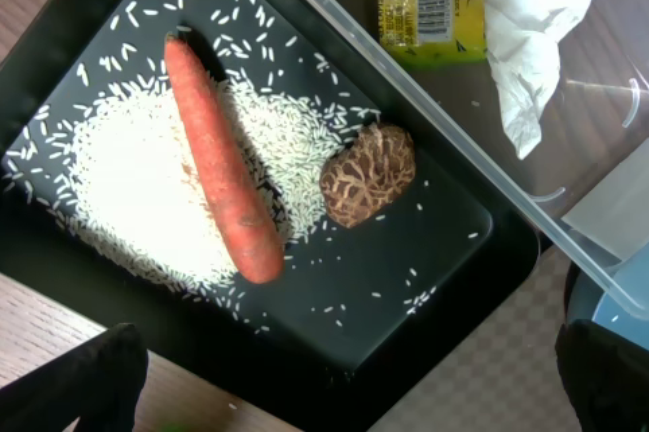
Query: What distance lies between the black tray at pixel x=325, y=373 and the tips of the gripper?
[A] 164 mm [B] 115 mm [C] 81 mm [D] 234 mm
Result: [D] 234 mm
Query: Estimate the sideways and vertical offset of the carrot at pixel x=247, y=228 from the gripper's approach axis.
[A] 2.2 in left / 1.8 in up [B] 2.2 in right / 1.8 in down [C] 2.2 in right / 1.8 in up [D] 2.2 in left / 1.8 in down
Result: [D] 2.2 in left / 1.8 in down
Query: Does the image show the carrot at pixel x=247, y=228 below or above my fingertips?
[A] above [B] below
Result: [A] above
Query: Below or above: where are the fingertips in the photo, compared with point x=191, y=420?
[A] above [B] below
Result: [A] above
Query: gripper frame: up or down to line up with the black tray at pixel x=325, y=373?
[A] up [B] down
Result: [B] down
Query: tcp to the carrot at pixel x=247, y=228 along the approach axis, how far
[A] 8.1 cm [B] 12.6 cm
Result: [B] 12.6 cm
